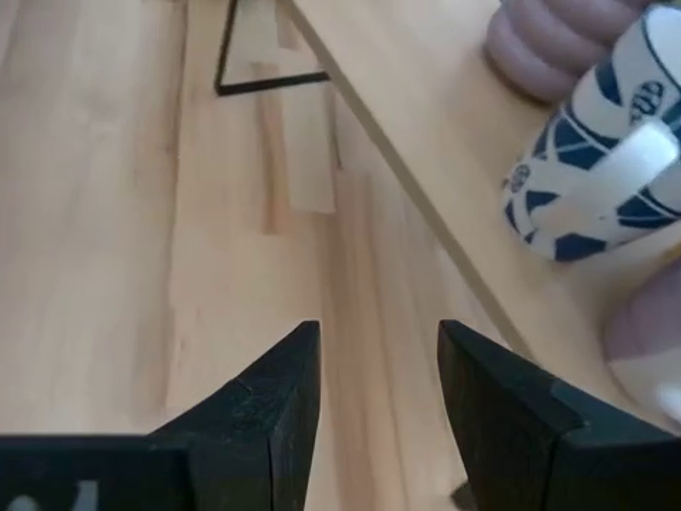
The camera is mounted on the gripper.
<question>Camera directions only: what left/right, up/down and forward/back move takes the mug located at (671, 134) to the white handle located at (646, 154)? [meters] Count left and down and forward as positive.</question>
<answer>0.014, 0.009, -0.006</answer>
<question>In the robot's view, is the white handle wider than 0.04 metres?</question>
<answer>no</answer>
